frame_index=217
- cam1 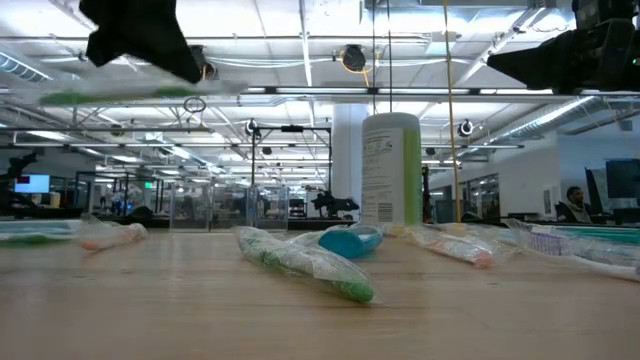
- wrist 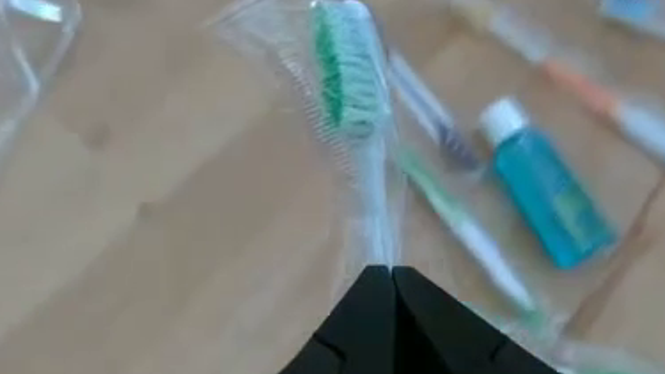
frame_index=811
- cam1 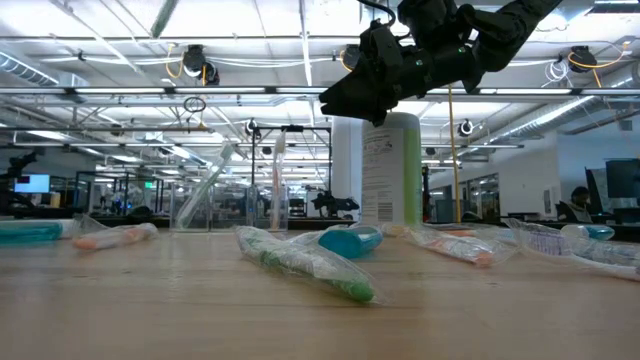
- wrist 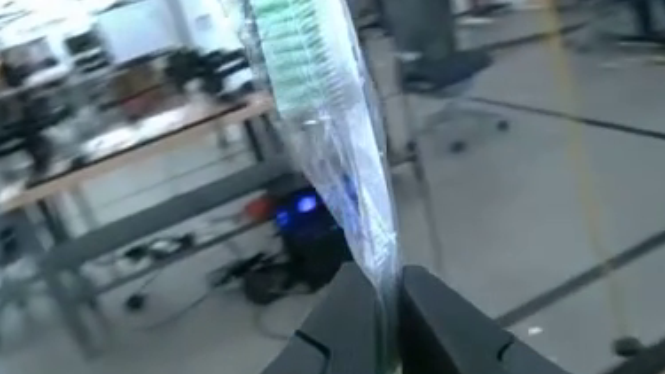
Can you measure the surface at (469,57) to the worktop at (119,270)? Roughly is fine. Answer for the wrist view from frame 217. About 23 cm.
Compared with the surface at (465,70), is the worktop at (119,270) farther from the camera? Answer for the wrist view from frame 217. no
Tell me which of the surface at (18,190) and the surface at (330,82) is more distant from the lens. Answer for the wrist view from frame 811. It would be the surface at (18,190).
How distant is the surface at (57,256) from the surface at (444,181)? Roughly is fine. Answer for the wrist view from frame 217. 19 cm
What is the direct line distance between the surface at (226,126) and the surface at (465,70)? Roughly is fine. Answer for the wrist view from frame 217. Just about 14 cm.
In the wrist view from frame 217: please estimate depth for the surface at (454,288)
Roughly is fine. That's 27 cm.
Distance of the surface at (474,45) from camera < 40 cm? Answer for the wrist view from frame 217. yes
